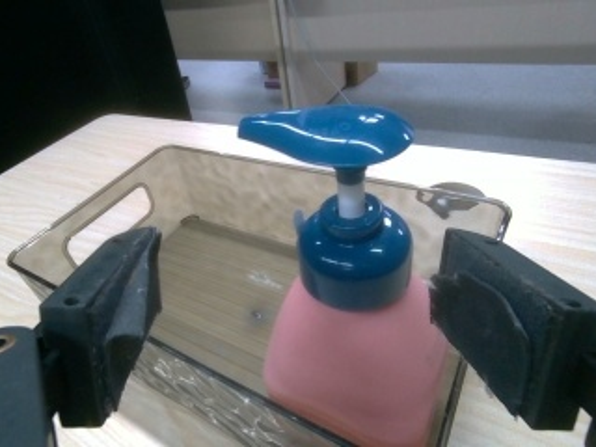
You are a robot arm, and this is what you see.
<question>Tell me: pixel (406, 261) or pixel (135, 41), which is nearer the camera?</question>
<answer>pixel (406, 261)</answer>
<question>How far into the scene is pixel (423, 161), counting from the camera?</question>
<answer>approximately 40.9 cm</answer>
<question>Tell me how far it is between pixel (4, 94) and pixel (406, 261).</question>
<answer>approximately 122.1 cm</answer>
<question>Distance of pixel (101, 416) relative to pixel (565, 84)?</question>
<answer>approximately 226.8 cm</answer>
<question>farther from camera: pixel (431, 30) than pixel (4, 94)? True or false?</question>
<answer>true</answer>
<question>Check which of pixel (565, 84) and pixel (101, 416) is farther from the camera.</question>
<answer>pixel (565, 84)</answer>
<question>Could you work out the distance between pixel (431, 30) and pixel (135, 41)?</question>
<answer>approximately 99.4 cm</answer>
